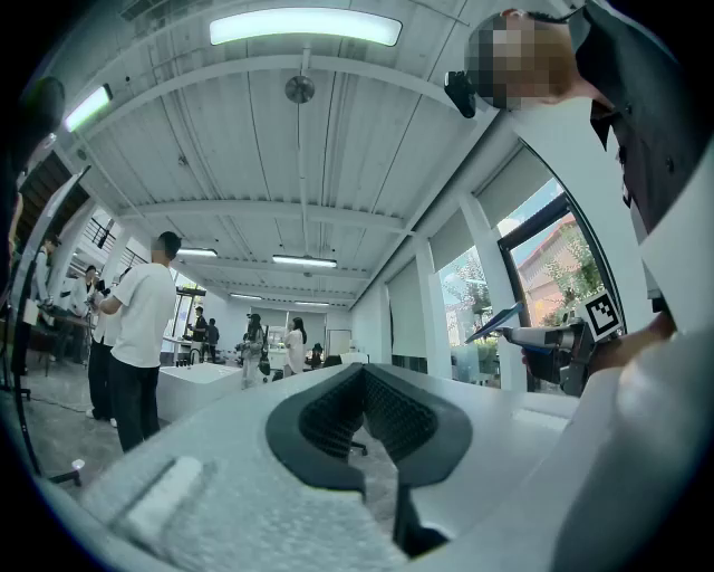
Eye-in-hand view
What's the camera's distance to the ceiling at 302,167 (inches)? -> 54.6
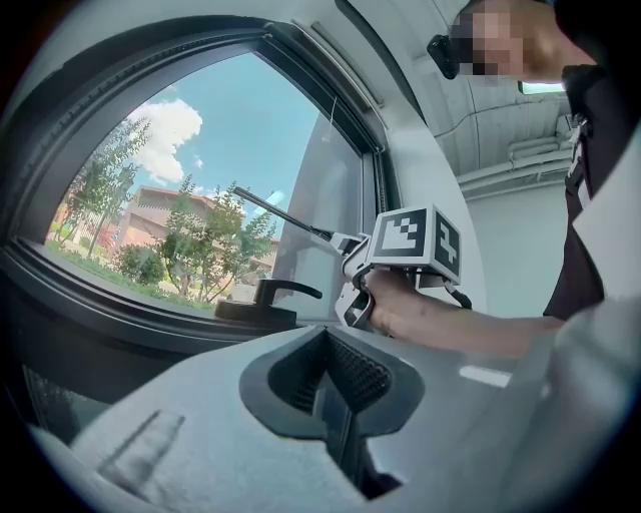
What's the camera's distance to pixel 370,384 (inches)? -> 2.4
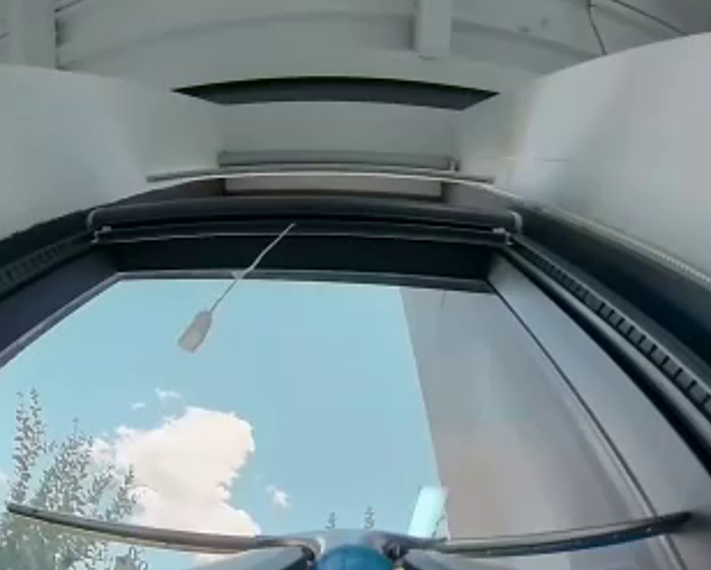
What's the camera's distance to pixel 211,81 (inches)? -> 47.2
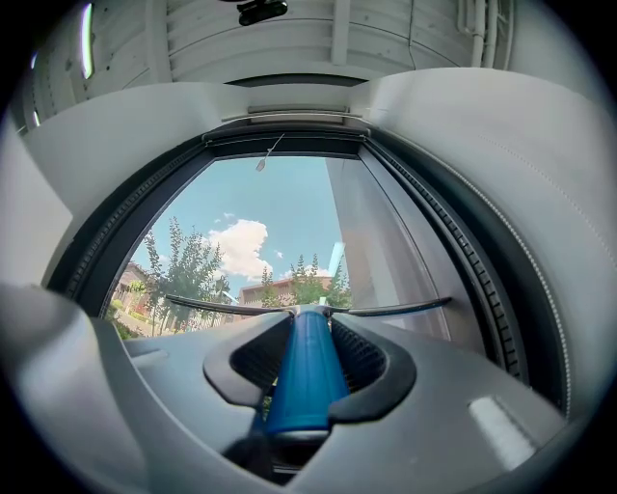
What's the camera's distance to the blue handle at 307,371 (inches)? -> 2.3
